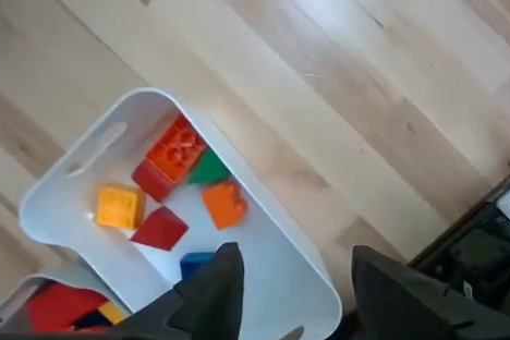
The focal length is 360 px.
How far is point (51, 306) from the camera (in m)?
0.271
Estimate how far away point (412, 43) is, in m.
0.263
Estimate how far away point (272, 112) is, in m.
0.283
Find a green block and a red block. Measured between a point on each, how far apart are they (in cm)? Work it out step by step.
Green block: pixel (209, 172), depth ≈ 26.8 cm
Red block: pixel (164, 228), depth ≈ 30.1 cm
Gap across the image ≈ 6.3 cm
Depth gap = 30.1 - 26.8 = 3.3 cm
Straight-line distance = √(gap across the image² + depth gap²) = √(6.3² + 3.3²) = 7.1 cm
